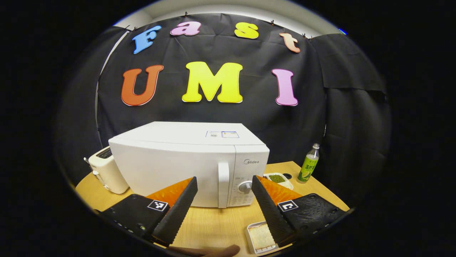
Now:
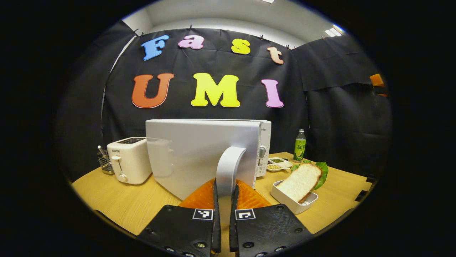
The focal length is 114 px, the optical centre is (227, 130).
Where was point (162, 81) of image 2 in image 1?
[151, 75]
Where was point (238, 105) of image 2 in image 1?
[240, 100]
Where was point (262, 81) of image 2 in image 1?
[273, 71]
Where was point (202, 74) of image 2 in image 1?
[196, 63]
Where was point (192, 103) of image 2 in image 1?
[183, 99]
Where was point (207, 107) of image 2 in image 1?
[201, 103]
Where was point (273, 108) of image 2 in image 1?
[284, 106]
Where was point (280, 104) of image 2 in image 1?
[294, 102]
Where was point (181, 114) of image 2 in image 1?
[172, 112]
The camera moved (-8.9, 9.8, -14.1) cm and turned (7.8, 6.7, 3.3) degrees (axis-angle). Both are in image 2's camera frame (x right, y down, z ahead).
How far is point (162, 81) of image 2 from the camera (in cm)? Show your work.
Same point in image 1: (151, 75)
Lens distortion: too large to triangulate
Depth ≈ 62.3 cm
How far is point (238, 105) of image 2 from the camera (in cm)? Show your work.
Same point in image 1: (240, 100)
Lens distortion: too large to triangulate
Depth ≈ 79.5 cm
